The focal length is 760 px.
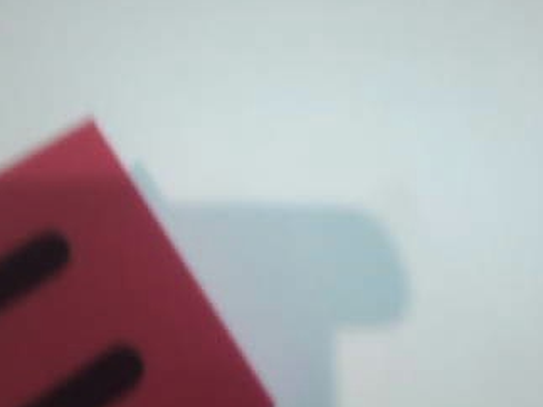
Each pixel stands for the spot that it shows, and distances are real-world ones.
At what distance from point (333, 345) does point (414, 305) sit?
0.062 feet

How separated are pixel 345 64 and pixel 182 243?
5.5cm

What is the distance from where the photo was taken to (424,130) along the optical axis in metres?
0.17

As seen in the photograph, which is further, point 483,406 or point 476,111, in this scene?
point 476,111

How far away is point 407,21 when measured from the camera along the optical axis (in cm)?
17.8

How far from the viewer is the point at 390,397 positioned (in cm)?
15.1

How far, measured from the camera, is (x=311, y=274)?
0.522 ft

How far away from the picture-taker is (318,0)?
18.0 centimetres

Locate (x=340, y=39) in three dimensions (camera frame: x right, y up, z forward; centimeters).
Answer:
(1.6, 3.8, 17.7)

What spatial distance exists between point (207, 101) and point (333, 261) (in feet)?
0.15

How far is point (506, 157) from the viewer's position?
0.552 feet

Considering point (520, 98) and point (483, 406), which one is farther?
point (520, 98)

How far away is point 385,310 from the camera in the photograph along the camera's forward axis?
0.515 feet

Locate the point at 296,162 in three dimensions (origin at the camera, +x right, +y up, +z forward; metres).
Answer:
(0.006, 0.009, 0.167)

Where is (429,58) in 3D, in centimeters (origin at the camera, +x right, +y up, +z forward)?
(3.6, 3.3, 17.5)

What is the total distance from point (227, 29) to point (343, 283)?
0.06m

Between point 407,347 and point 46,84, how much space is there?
9.7 cm

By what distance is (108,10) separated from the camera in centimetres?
17.7

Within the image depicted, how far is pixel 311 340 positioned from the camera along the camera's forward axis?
155mm

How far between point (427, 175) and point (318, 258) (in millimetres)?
31
